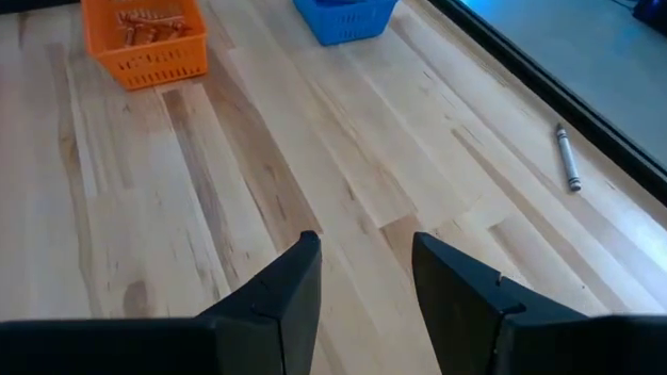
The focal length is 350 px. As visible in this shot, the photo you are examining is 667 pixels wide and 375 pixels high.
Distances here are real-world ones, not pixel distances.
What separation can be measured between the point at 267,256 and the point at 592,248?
0.291 meters

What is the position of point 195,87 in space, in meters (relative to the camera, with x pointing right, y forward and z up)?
(-0.156, 0.391, 0.113)

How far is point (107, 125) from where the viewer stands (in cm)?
35.4

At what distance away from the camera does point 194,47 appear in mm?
367

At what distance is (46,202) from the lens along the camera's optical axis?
0.989 ft

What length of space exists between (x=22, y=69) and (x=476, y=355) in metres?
0.524

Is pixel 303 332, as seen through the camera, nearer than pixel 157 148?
Yes

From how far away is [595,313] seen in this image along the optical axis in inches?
10.74

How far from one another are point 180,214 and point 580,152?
414 millimetres

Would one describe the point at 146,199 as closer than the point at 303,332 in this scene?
No

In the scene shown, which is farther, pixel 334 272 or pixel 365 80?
pixel 365 80

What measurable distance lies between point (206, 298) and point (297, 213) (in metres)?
0.101

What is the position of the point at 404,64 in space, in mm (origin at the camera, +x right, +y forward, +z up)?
(90, 436, 157)

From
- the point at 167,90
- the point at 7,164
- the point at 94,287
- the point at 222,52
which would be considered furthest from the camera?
the point at 222,52

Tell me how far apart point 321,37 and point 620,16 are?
110.30 inches

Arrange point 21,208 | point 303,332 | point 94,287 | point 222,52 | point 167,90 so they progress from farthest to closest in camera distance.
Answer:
point 222,52, point 167,90, point 21,208, point 94,287, point 303,332

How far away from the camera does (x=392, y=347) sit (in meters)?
0.252

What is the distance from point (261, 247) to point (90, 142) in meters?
0.210

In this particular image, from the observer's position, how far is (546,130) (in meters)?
0.385

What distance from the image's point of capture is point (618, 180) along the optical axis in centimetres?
35.1

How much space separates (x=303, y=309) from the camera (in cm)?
7.1

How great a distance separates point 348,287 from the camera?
0.903 feet

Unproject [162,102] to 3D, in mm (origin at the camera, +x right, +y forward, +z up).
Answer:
(-186, 375, 92)
